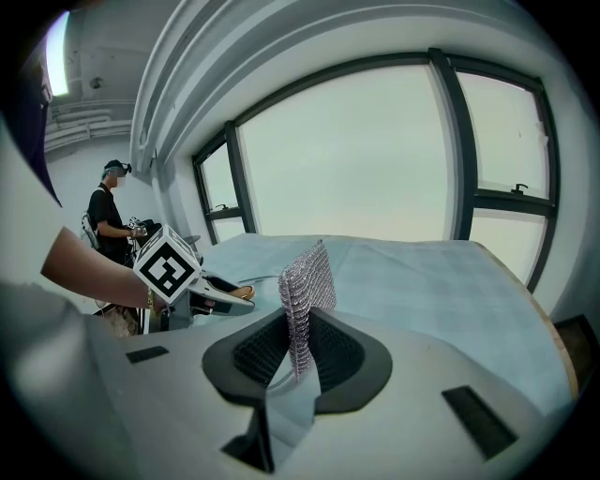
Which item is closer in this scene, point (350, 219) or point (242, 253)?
point (242, 253)

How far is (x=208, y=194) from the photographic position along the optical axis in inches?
68.82

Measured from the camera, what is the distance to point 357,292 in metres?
0.303

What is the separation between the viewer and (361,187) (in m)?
0.835

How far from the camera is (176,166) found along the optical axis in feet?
4.627

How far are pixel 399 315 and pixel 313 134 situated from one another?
1087mm

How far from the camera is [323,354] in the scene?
0.265ft

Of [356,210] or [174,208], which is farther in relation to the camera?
[174,208]

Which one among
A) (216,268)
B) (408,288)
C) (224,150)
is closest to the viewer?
(408,288)

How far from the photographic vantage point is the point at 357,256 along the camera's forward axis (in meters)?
0.461

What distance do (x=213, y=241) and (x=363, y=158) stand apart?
2.130m

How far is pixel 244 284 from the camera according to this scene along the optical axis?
40.0 cm

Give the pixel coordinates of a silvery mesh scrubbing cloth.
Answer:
[305,286]

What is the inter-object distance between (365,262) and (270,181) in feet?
3.499

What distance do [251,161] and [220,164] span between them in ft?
1.671

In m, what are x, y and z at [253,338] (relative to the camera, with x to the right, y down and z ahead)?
(-0.024, 0.054, 0.065)

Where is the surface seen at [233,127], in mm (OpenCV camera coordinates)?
(-634, -1094, 1105)

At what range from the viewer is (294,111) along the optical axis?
84.6 centimetres
